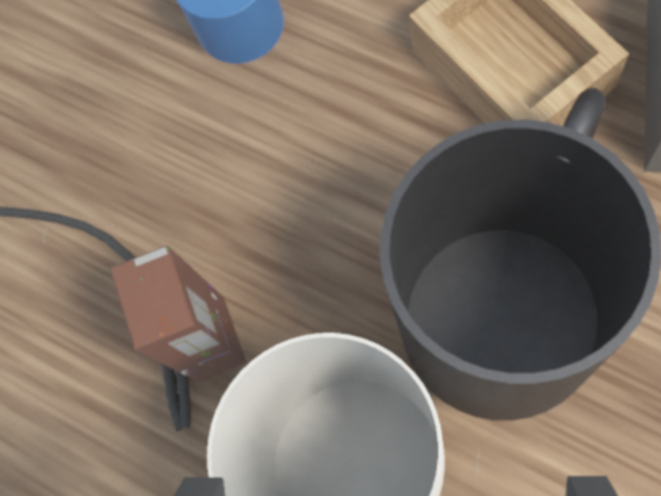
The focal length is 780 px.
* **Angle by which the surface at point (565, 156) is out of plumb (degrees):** 0
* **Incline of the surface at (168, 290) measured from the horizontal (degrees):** 0
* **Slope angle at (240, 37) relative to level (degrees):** 90
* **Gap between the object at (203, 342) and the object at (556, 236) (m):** 0.07
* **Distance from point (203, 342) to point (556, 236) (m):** 0.15
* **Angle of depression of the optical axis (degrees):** 69
